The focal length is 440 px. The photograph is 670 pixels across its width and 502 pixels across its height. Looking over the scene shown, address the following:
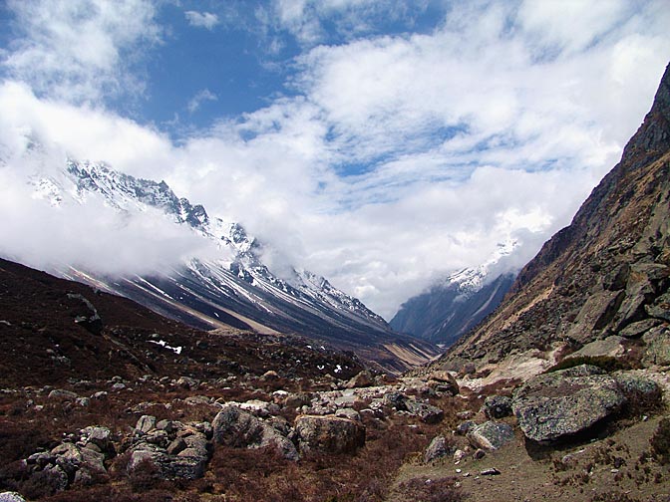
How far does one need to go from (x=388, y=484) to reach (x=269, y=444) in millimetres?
7062

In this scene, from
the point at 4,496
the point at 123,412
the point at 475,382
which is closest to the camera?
the point at 4,496

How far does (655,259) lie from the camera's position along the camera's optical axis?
136 ft

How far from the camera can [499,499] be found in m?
14.5

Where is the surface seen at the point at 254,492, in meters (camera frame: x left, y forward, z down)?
(3.31, 18.00, 9.97)

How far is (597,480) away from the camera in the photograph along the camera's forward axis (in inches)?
559

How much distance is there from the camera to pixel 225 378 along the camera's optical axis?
2360 inches

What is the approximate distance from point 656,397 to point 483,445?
7.28 m

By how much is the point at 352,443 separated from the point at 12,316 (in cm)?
4797

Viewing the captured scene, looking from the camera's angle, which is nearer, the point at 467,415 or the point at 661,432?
the point at 661,432

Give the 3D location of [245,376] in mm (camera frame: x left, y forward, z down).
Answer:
(13059, 63906, 18458)

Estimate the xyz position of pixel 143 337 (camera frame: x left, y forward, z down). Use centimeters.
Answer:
(3184, 7244, 1431)

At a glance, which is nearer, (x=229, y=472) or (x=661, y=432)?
(x=661, y=432)

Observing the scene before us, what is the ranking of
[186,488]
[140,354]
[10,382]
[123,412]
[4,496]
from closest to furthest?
[4,496] < [186,488] < [123,412] < [10,382] < [140,354]

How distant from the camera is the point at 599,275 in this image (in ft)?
206

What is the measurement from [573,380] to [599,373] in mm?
3074

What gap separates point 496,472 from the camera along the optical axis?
1691 centimetres

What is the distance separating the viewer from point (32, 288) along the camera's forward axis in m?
66.0

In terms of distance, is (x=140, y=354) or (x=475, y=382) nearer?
(x=475, y=382)

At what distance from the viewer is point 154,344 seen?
7031cm

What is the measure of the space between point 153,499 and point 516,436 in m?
15.4

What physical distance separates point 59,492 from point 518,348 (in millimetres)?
54306

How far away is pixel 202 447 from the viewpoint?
21109mm
